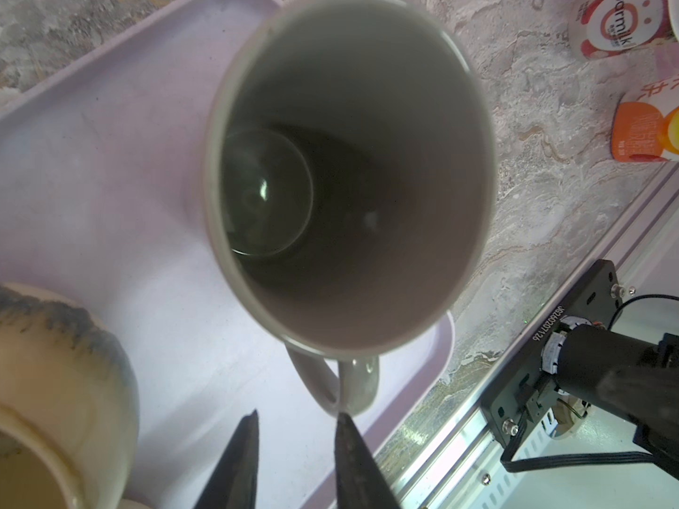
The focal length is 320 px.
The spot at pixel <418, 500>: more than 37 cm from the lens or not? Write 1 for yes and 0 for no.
0

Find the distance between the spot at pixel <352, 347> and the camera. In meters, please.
Roughly 0.079 m from the viewpoint.

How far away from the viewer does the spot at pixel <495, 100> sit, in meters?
I'd estimate 0.261 m.

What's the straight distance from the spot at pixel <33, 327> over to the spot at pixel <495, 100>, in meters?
Around 0.305 m, point to point.

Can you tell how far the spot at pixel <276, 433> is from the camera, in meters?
Estimated at 0.201 m.

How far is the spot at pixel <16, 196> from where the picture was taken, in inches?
Estimated at 4.7 in.

